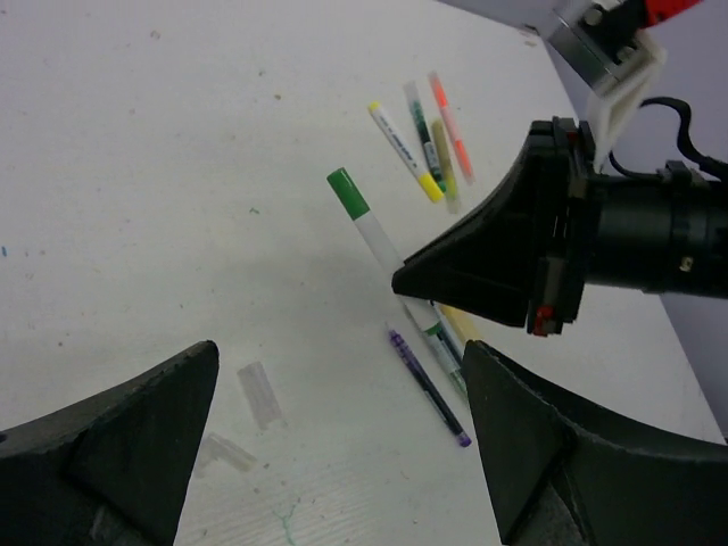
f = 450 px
claw tip to the yellow marker at (382, 120) distance ... 14.5 inches
the yellow cap at (425, 181) offset left or right of the fingertips ... 2.6 inches right
the dark purple pen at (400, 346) depth along approach from the jaw tips ... 4.9 inches
the yellow cap at (425, 181) forward distance from tips along the gripper's pointing direction ... 11.8 inches
the dark purple pen lateral position vs fingertips ... 1.3 inches right
